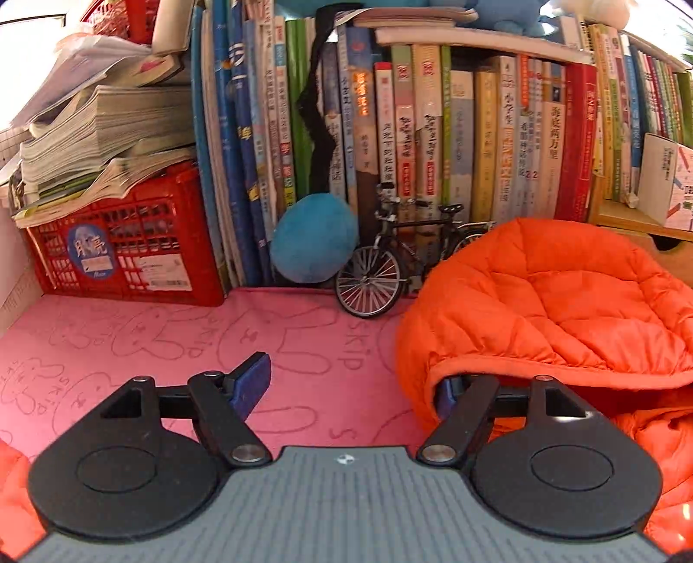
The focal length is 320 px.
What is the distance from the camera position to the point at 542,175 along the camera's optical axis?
25.2 centimetres

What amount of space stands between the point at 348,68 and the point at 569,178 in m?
0.218

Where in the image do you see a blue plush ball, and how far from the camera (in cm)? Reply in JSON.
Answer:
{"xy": [313, 245], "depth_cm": 24.5}

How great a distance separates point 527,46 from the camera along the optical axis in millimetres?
185

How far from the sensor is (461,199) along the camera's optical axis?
29.4 cm

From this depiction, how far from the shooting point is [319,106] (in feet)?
0.779

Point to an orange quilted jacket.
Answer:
(555, 303)

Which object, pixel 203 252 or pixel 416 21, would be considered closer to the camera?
pixel 416 21

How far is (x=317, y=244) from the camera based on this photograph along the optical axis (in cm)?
24.5

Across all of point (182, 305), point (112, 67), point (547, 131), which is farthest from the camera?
point (182, 305)

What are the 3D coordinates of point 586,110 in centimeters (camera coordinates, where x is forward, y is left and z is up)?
(18.6, -20.3, 14.3)

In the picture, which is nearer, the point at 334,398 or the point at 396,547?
the point at 396,547

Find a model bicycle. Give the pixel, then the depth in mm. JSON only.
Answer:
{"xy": [381, 269], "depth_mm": 269}

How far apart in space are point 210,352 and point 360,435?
0.459ft

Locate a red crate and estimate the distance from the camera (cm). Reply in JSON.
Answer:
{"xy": [125, 260], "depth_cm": 29.1}

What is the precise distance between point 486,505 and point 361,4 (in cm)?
30.9

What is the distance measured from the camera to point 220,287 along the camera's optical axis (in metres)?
0.296

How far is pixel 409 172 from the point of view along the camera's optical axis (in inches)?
10.72

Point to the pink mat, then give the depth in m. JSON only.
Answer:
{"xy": [173, 338], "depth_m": 0.257}

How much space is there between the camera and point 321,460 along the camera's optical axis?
58 mm

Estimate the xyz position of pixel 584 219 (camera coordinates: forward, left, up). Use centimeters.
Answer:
(23.7, -22.3, 5.7)

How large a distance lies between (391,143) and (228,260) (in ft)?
0.604
